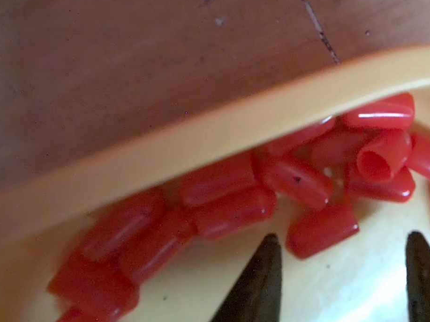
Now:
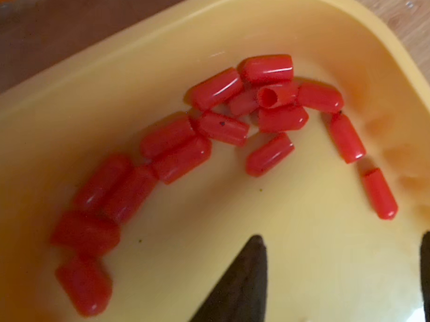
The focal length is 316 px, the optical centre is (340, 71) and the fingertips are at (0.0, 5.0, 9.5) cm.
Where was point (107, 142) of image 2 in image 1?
[143, 179]
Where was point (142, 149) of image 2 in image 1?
[185, 190]
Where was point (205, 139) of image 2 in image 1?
[269, 194]
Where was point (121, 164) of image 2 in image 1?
[155, 206]
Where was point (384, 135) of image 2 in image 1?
out of view
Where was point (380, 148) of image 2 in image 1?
out of view
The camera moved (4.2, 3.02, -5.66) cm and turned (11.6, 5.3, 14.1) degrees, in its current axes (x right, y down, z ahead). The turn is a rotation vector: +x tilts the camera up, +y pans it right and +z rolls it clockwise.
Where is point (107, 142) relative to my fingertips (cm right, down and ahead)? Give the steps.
Match in image 1: (143, 179)
Lens distortion: small
Without the rotation = (143, 179) rotated by (-11.6, -5.3, -14.1) degrees = (121, 327)
Shift in y = 327 - 142 = 185 px
Pixels from centre = 327 - 71 = 256 px
Depth = (focal length * move down - pixels from centre * move ahead) / shift = (316 * 3.02 - 256 * (-5.66)) / 185 = (954.32 - (-1448.96)) / 185 = 2403.28 / 185 = 13.0 cm
Right of the camera = (x - centre x) * depth / focal length = (107 - 340) * 13.0 / 316 = -9.6 cm
Down from the camera = (y - centre y) * depth / focal length = (142 - 71) * 13.0 / 316 = 2.9 cm
From the fingertips = (right, down, depth) - fingertips = (-9.6, 2.9, 13.0) - (0.0, 5.0, 9.5) = (-9.6, -2.1, 3.5) cm
Would closing now pinch that exact spot? no
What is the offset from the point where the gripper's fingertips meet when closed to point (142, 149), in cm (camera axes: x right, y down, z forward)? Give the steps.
Match in image 1: (185, 190)
Lens distortion: small
Without the rotation = (185, 190) rotated by (-11.6, -5.3, -14.1) degrees = (174, 325)
Shift in y = 325 - 149 = 176 px
Pixels from centre = 325 - 71 = 254 px
Depth = (focal length * move down - pixels from centre * move ahead) / shift = (316 * 3.02 - 254 * (-5.66)) / 176 = (954.32 - (-1437.64)) / 176 = 2391.96 / 176 = 13.6 cm
Right of the camera: about -8.5 cm
Down from the camera: about 3.2 cm
From the fingertips = (right, down, depth) - fingertips = (-8.5, 3.2, 13.6) - (0.0, 5.0, 9.5) = (-8.5, -1.8, 4.1) cm
Would closing now pinch that exact spot? no
